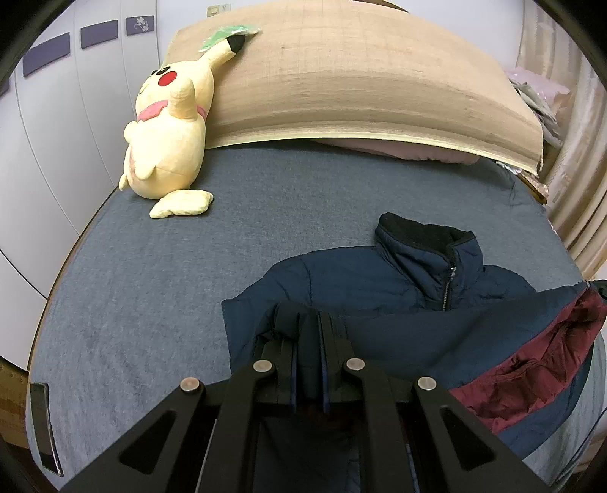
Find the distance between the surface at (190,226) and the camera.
33.5 cm

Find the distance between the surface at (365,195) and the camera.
40.8 cm

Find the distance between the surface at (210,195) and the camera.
35.6 cm

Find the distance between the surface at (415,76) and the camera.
30.5 cm

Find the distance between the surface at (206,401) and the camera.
6.1 cm

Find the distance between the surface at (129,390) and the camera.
17.8 cm

